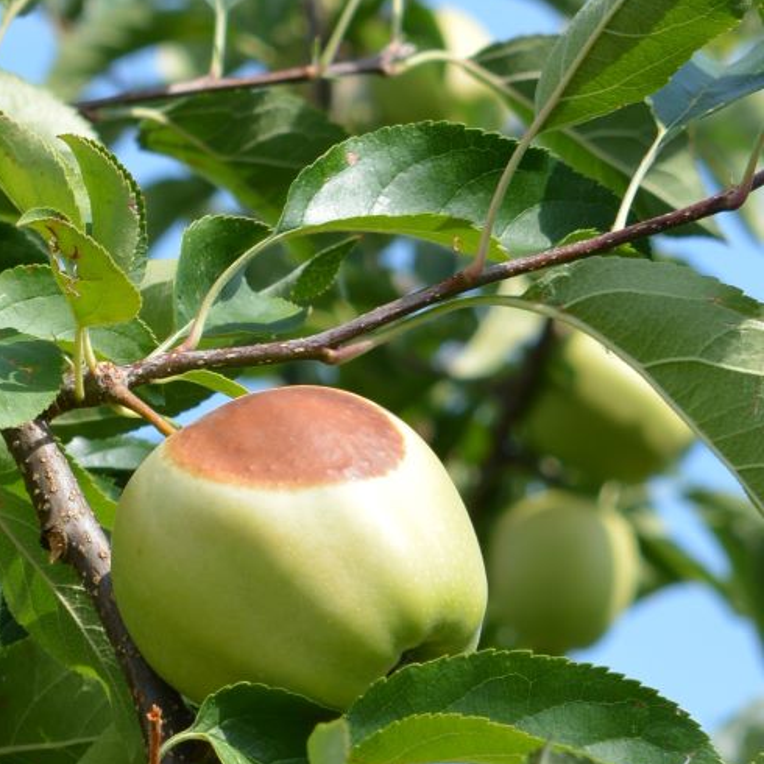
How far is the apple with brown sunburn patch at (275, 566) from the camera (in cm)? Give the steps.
Endpoints: (109, 569), (486, 569)
Actual size ≈ 7.3 cm
Size in the image = 486 - 109 = 377 px
Focal length ≈ 5800 px
Depth = focal length · actual size / size in the image = 5800 · 7.3 / 377 = 112.3 cm
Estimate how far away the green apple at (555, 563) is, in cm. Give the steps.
Endpoints: (562, 491), (562, 655)
Actual size ≈ 9.1 cm
Size in the image = 655 - 491 = 164 px
Depth = focal length · actual size / size in the image = 5800 · 9.1 / 164 = 321.8 cm
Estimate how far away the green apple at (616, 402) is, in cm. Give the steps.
Endpoints: (558, 337), (695, 440)
Actual size ≈ 9.3 cm
Size in the image = √((695 - 558)² + (440 - 337)²) = 171 px
Depth = focal length · actual size / size in the image = 5800 · 9.3 / 171 = 315.4 cm
